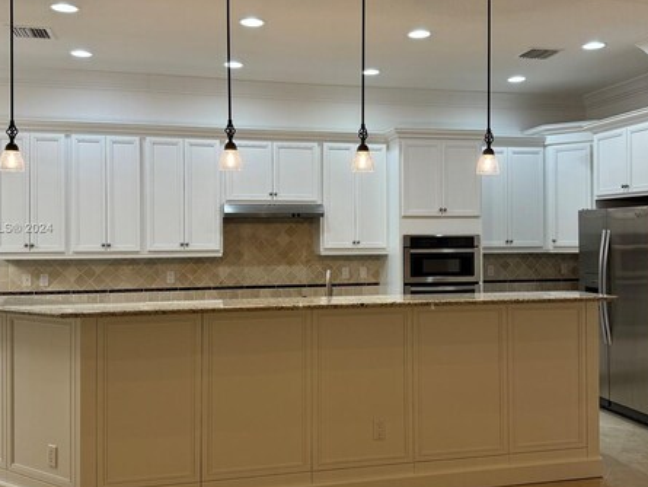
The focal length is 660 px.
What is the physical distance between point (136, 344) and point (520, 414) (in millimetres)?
2317

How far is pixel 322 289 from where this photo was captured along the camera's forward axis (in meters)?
6.61

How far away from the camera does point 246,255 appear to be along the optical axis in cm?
647

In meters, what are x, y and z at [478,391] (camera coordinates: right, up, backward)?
(0.93, -0.89, -4.00)

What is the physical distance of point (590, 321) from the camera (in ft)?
13.6

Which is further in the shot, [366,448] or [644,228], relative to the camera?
[644,228]

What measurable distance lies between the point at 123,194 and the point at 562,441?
4.07 meters

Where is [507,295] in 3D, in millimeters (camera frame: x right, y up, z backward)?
(1153, -324, -4162)

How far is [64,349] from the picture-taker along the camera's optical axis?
3536mm

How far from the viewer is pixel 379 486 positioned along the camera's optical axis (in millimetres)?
3849

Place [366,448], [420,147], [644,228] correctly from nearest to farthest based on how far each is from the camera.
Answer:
[366,448], [644,228], [420,147]

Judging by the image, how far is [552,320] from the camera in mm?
4104

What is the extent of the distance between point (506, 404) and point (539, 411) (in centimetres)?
23

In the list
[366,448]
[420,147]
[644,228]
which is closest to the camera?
[366,448]

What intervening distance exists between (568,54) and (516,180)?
150cm

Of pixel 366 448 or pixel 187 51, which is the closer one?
pixel 366 448

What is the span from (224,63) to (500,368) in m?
3.55

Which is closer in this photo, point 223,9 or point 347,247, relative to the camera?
point 223,9

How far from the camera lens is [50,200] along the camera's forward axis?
576 centimetres

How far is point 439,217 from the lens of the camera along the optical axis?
6327mm

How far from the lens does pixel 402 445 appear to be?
12.8 ft

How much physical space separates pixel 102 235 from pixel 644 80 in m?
5.24

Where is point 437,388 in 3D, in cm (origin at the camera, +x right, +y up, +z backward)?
(67, -86, -395)
